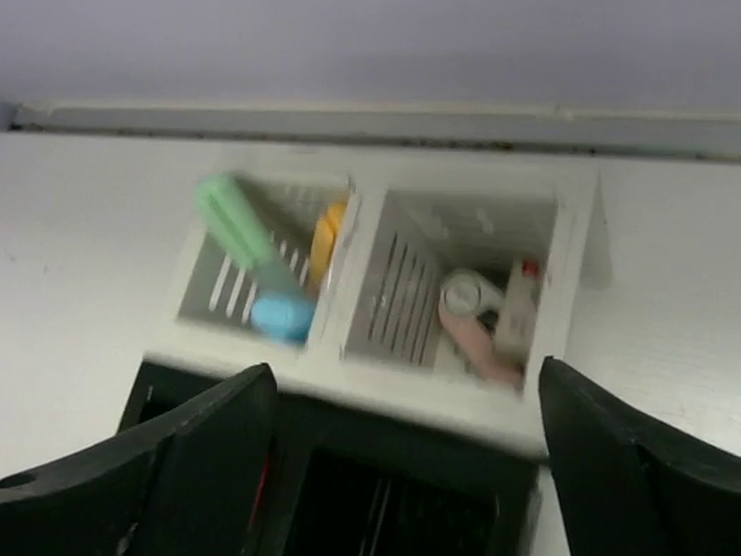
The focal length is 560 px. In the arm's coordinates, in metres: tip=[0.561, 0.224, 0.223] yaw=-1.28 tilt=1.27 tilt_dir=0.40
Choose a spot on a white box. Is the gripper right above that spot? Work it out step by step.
White box: pixel (397, 390)
Going straight down, the gripper lands at: (465, 410)
Gap right in the picture ≈ -0.026 m
Gap up in the picture ≈ 0.010 m
Picture right, in the arm's axes = (cos(yaw), sin(yaw)) = (cos(-1.28), sin(-1.28)) = (0.287, -0.958)
Picture up, in the arm's axes = (-sin(yaw), cos(yaw)) = (0.958, 0.287)
Move = gap right * picture right + gap up * picture up = -0.026 * (0.287, -0.958) + 0.010 * (0.958, 0.287) = (0.002, 0.028) m
New position = tip + move = (0.561, 0.224) + (0.002, 0.028) = (0.563, 0.252) m
Distance to move = sqrt(0.002^2 + 0.028^2) = 0.028 m
Lined up (within 0.02 m)? 0.028 >= 0.02, so no
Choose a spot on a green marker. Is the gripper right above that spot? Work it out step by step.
Green marker: pixel (234, 220)
Going straight down, the gripper lands at: (465, 410)
Gap right in the picture ≈ -0.103 m
Gap up in the picture ≈ 0.091 m
Picture right, in the arm's axes = (cos(yaw), sin(yaw)) = (cos(-1.28), sin(-1.28)) = (0.287, -0.958)
Picture up, in the arm's axes = (-sin(yaw), cos(yaw)) = (0.958, 0.287)
Move = gap right * picture right + gap up * picture up = -0.103 * (0.287, -0.958) + 0.091 * (0.958, 0.287) = (0.058, 0.125) m
New position = tip + move = (0.561, 0.224) + (0.058, 0.125) = (0.619, 0.349) m
Distance to move = sqrt(0.058^2 + 0.125^2) = 0.138 m
Lined up (within 0.02 m)? 0.138 >= 0.02, so no
